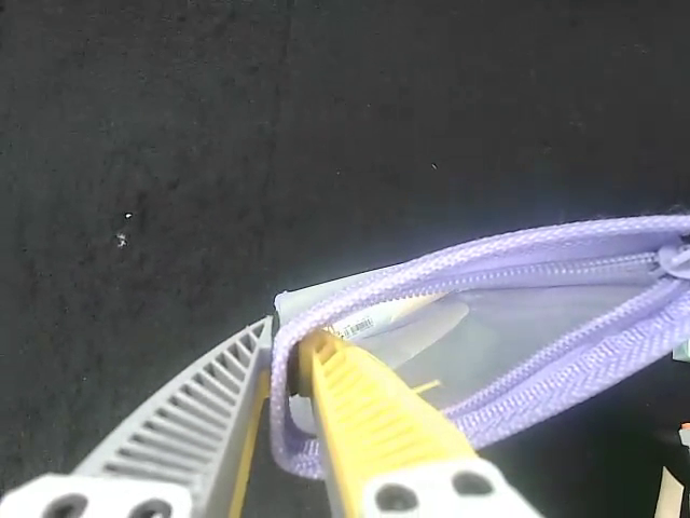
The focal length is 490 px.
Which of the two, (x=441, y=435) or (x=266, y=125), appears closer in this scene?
(x=441, y=435)

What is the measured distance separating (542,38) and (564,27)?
0.055 feet

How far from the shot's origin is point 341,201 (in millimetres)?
321

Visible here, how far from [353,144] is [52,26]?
0.817 feet

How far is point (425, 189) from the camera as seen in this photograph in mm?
319

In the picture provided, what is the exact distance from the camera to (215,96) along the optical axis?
345 mm

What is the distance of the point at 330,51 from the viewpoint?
0.35 meters

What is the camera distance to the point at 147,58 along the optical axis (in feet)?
1.17

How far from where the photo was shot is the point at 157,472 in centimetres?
8.0

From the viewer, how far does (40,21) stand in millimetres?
373

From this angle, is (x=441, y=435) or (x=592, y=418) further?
(x=592, y=418)

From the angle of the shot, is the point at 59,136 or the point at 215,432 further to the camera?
the point at 59,136

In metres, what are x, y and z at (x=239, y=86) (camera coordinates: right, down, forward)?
(-0.066, -0.116, 0.345)

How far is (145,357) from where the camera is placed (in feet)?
1.00

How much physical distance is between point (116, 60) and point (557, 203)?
1.055 feet

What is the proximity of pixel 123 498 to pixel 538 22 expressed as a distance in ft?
1.22

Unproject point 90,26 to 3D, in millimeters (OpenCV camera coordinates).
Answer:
(-182, -169, 367)

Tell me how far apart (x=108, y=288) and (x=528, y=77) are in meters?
0.31

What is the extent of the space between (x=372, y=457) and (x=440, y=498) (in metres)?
0.02

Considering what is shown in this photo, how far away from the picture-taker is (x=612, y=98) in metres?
0.32

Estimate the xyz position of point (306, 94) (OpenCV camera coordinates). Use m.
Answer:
(-0.019, -0.110, 0.340)
